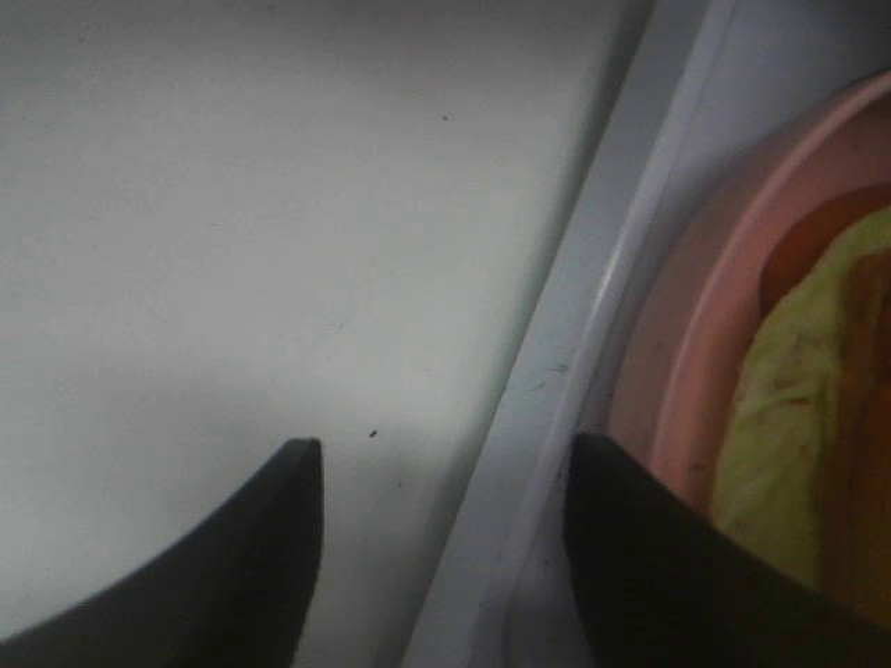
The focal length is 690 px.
| gripper line-up move for the pink plate at <700, 319> | right 5.8 cm, up 1.4 cm |
| fingertip plane to the pink plate at <700, 319> | 4.3 cm |
